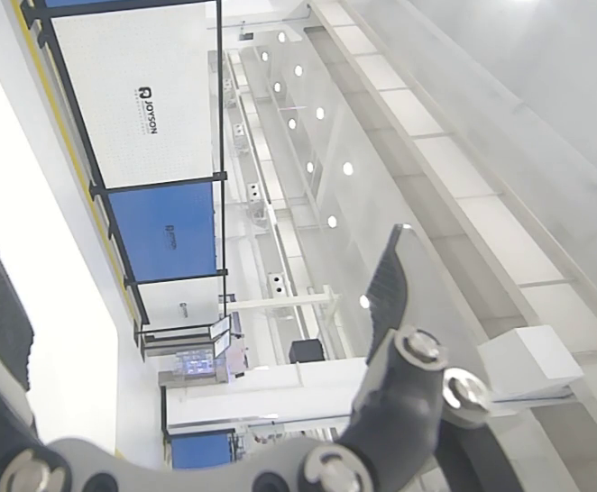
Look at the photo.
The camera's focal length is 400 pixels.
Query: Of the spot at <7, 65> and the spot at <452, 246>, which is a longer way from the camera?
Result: the spot at <452, 246>
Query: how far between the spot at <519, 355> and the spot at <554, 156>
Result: about 160 centimetres
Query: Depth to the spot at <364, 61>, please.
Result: about 496 centimetres
